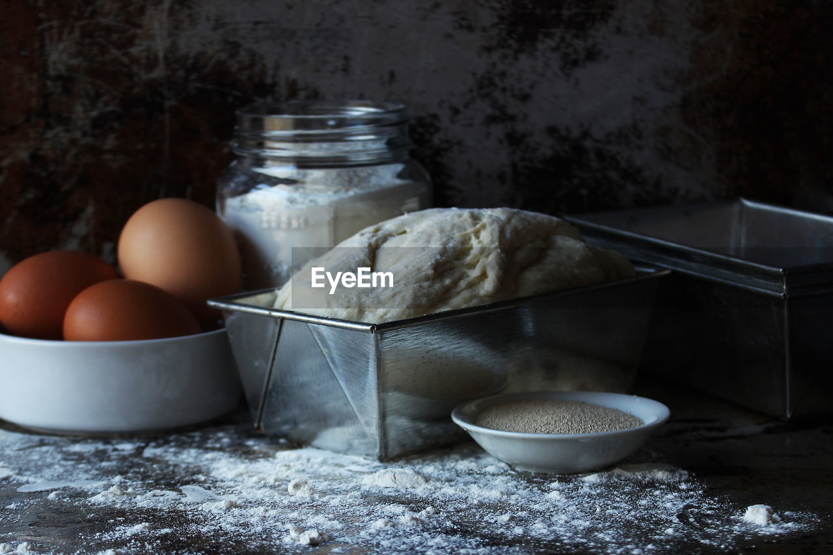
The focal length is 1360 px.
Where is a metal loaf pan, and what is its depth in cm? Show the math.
Position in the image: (429, 362)
Opposite edges: (246, 386), (645, 332)
Span in pixels = √((645 - 246)² + (386 - 332)²) = 403 px
Actual span ≈ 16.2 cm
Distance = focal length × actual span / span in pixels = 1360 × 16.2 / 403 = 54.7 cm
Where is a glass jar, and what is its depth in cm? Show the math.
Position in the image: (315, 180)
Opposite edges: (226, 223), (407, 132)
Span in pixels = √((407 - 226)² + (223 - 132)²) = 203 px
Actual span ≈ 9.3 cm
Distance = focal length × actual span / span in pixels = 1360 × 9.3 / 203 = 62.3 cm
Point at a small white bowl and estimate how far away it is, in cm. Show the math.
Position in the image: (563, 442)
Opposite edges: (460, 426), (666, 419)
Span in pixels = √((666 - 460)² + (426 - 419)²) = 206 px
Actual span ≈ 7.8 cm
Distance = focal length × actual span / span in pixels = 1360 × 7.8 / 206 = 51.5 cm
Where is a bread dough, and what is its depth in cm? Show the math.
Position in the image: (451, 263)
Opposite edges: (279, 291), (621, 256)
Span in pixels = √((621 - 279)² + (291 - 256)²) = 344 px
Actual span ≈ 14.1 cm
Distance = focal length × actual span / span in pixels = 1360 × 14.1 / 344 = 55.7 cm
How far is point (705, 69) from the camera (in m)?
0.747
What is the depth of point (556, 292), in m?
0.548
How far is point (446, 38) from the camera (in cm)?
70.6
